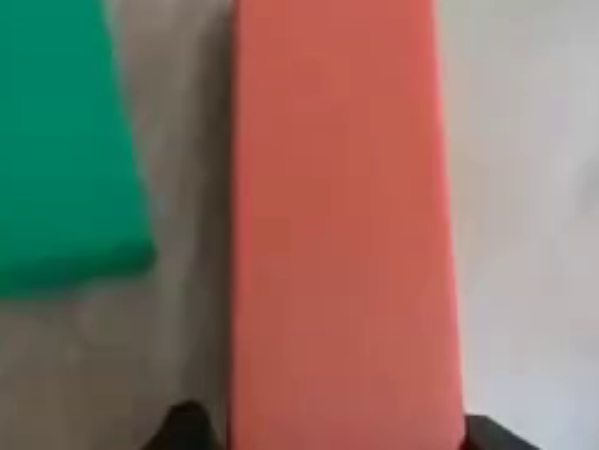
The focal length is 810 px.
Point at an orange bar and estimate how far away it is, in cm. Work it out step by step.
Pixel: (346, 421)
Endpoints: (234, 263), (451, 263)
Size in the image = 451 − 234 = 217 px
True size ≈ 2.8 cm
Depth = focal length × true size / size in the image = 810 × 2.8 / 217 = 10.5 cm
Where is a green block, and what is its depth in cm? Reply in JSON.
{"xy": [16, 98], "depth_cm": 11.2}
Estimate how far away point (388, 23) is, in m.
0.114
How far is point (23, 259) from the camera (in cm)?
10.8
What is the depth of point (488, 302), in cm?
12.6
